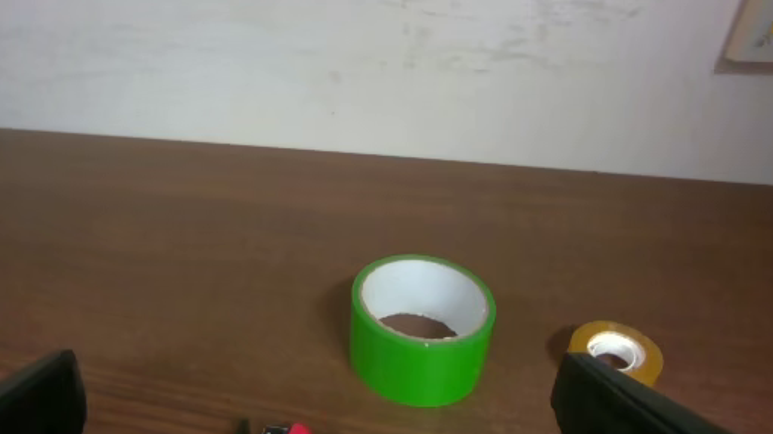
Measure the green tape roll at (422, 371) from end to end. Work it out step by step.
Actual size ≈ 9.9 cm
Edge pixels: (418, 406), (426, 256)
Apparent size = √((426 - 418)² + (406 - 256)²) = 150 px
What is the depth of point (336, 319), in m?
0.361
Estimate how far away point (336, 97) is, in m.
0.611
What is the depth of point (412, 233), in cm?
46.9
